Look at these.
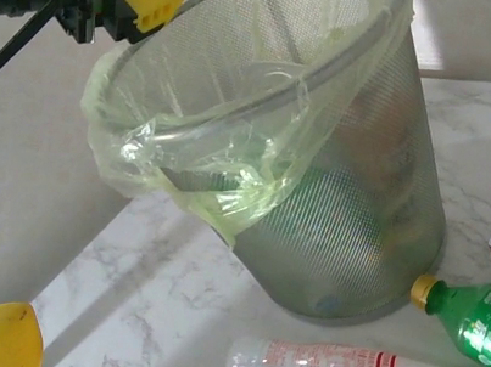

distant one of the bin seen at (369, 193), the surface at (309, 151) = bin seen at (369, 193)
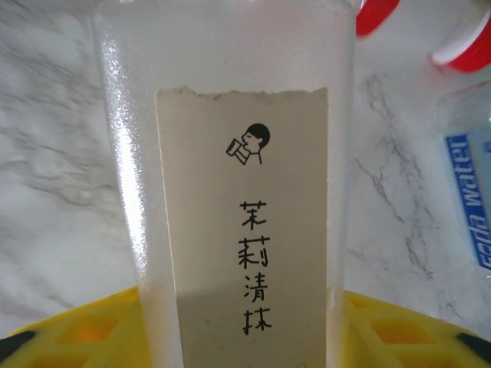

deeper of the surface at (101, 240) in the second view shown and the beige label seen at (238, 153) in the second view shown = surface at (101, 240) in the second view shown
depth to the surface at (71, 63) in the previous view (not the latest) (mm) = 749
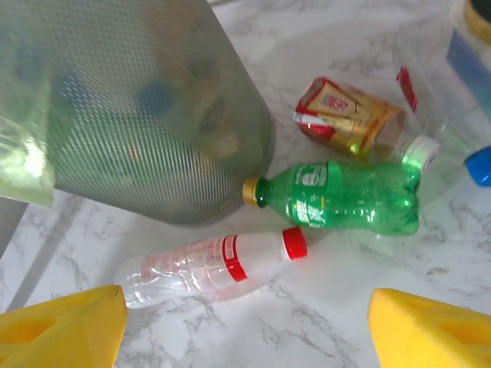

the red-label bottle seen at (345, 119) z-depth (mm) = 274
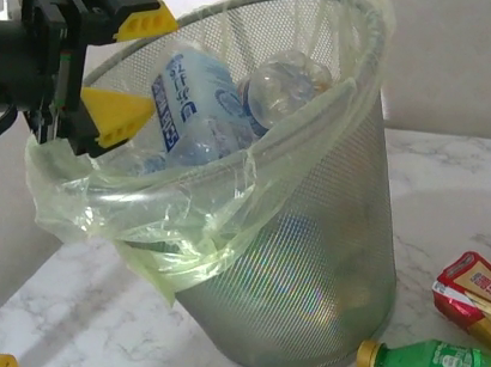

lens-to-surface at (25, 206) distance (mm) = 754
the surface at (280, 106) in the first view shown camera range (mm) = 263
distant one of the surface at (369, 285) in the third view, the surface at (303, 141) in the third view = surface at (303, 141) in the third view
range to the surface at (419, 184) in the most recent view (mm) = 586
